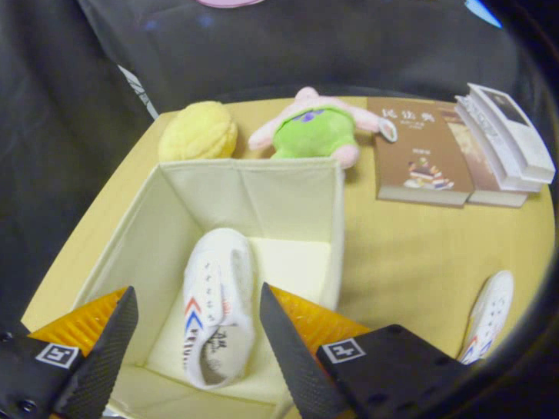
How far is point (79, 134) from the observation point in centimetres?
51.8

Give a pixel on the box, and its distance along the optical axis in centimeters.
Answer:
[146,236], 22.1 centimeters

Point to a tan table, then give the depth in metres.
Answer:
(411, 254), 0.309 metres

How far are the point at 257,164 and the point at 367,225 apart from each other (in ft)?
0.706

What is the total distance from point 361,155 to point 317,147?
0.118m

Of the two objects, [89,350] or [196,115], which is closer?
[89,350]

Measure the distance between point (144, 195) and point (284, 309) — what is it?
17.7 centimetres

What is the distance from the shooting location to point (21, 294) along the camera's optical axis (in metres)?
0.374

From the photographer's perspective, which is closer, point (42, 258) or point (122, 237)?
point (122, 237)

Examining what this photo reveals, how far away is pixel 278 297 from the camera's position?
5.28 inches

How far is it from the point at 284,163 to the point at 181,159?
0.274 m

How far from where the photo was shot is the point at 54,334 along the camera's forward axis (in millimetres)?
60

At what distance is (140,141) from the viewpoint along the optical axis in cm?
62.4

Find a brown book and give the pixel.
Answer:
[419, 151]

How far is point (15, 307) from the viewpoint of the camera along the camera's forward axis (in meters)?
0.350

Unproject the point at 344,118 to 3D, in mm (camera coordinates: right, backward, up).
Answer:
(105, -347, 148)

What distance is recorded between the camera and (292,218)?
0.896 ft

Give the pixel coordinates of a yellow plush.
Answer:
(197,132)

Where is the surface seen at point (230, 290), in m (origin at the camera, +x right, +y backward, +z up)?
(-0.042, -0.223, -0.088)

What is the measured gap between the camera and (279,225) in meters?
0.290

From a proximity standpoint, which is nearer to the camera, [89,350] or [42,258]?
[89,350]
